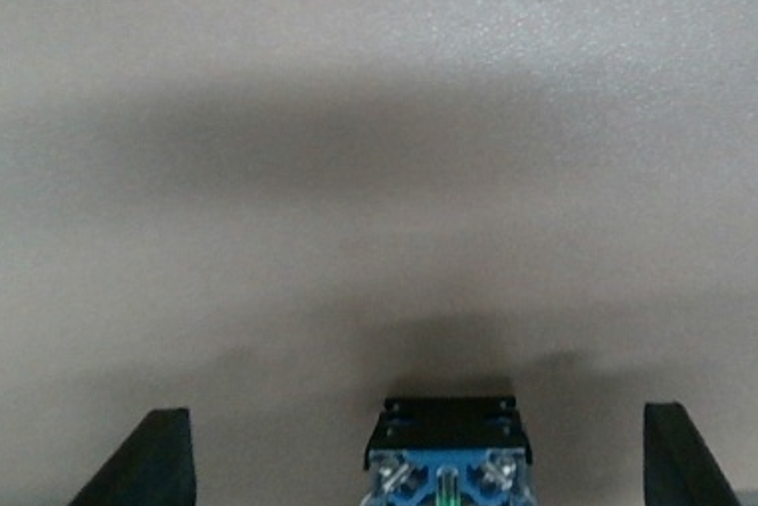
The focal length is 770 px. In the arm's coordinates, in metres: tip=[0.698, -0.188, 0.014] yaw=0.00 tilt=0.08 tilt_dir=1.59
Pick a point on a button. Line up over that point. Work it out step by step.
Button: at (449, 505)
Going straight down, the gripper lands at: (421, 401)
Gap right in the image ≈ 0.006 m
Gap up in the image ≈ -0.016 m
Image right, in the arm's axes = (cos(yaw), sin(yaw)) = (cos(0.00), sin(0.00)) = (1.000, 0.000)
Image up, in the arm's axes = (-sin(yaw), cos(yaw)) = (0.000, 1.000)
Move = gap right × image right + gap up × image up = 0.006 × (1.000, 0.000) + (-0.016) × (0.000, 1.000) = (0.006, -0.016) m
Goal = tip + move = (0.698, -0.188) + (0.006, -0.016) = (0.704, -0.204) m
Length of the move = √(0.006² + (-0.016)²) = 0.017 m
Lined up already (within 0.02 m)? 0.017 < 0.02, so yes
